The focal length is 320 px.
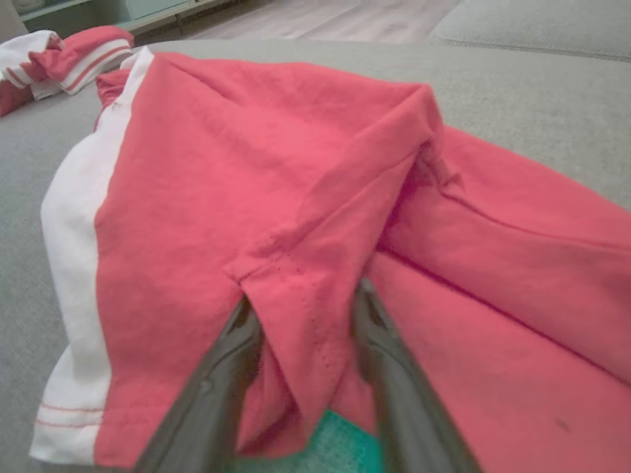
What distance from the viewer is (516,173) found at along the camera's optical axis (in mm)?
134

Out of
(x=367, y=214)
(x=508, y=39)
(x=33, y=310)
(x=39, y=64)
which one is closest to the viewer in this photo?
(x=367, y=214)

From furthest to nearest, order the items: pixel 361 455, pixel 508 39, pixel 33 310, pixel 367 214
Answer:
pixel 508 39
pixel 33 310
pixel 367 214
pixel 361 455

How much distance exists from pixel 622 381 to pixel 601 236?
0.043 metres

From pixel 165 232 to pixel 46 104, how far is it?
12.67 inches

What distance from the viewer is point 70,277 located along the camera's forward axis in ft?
0.374

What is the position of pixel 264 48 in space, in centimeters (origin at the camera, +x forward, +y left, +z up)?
(35.4, 5.4, 19.8)

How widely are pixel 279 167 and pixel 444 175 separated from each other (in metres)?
0.070

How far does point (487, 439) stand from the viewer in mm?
78

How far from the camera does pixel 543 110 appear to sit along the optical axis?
0.621ft

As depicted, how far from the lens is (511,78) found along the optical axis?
22.7 cm

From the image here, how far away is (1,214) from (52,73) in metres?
0.185

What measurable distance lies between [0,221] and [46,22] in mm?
2137

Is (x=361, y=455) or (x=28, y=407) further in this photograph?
(x=28, y=407)

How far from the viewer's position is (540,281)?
3.92 inches

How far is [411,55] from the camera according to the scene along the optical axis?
28.4cm

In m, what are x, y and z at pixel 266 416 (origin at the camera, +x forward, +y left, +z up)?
(0.088, 0.014, -0.052)

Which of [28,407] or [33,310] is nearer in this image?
[28,407]

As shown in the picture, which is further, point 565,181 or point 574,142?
point 574,142

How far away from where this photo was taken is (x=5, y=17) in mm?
1361

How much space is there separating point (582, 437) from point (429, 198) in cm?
8.2

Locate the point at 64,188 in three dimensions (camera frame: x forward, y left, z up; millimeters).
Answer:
(131, 104, 20)

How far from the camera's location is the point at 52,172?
21.6 centimetres
